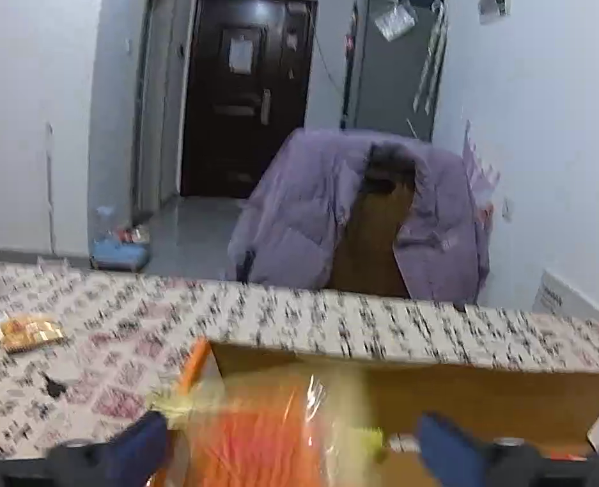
depth of the spot at x=447, y=221 = 1.10m
farther from lens, the spot at x=388, y=25 or the spot at x=204, y=113 = the spot at x=204, y=113
measured depth of the spot at x=467, y=7 = 2.32m
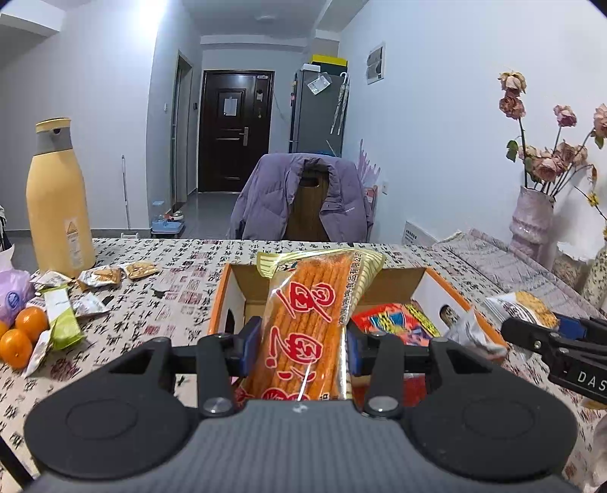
depth of the spot at x=185, y=31 = 2.52m
farther from lens, the spot at x=224, y=324 or the spot at x=482, y=100 = the spot at x=482, y=100
measured depth of the spot at x=102, y=187 = 2.24m
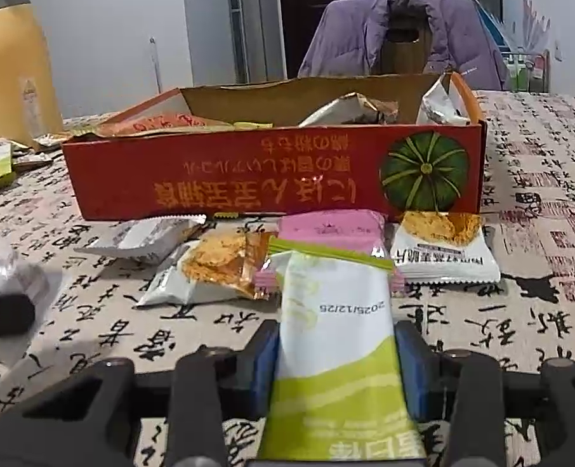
depth of the spot at x=197, y=186 = 0.34m
farther from lens, the spot at x=108, y=75 or the spot at x=531, y=115 = the spot at x=108, y=75
measured depth of the spot at x=44, y=300 = 0.20m
